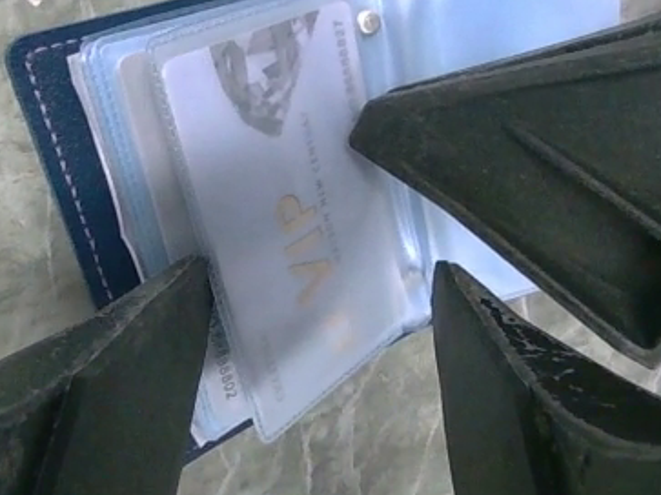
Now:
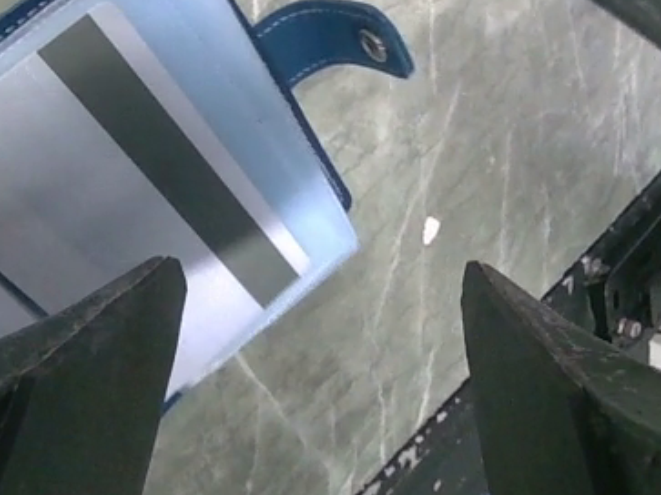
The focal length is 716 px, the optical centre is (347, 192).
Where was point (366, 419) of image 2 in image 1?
hidden
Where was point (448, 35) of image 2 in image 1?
out of view
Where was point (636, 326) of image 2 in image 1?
out of view
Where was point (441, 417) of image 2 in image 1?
hidden
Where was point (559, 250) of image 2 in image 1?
out of view
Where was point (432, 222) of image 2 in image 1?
out of view
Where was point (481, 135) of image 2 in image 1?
out of view
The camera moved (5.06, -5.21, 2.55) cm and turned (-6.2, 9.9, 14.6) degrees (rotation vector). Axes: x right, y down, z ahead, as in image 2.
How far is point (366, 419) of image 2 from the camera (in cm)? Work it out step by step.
In image 1: hidden, so can't triangulate
Estimated depth ≈ 25.4 cm
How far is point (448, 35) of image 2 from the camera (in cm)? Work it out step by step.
In image 1: out of view, so can't triangulate
Estimated depth ≈ 25.6 cm
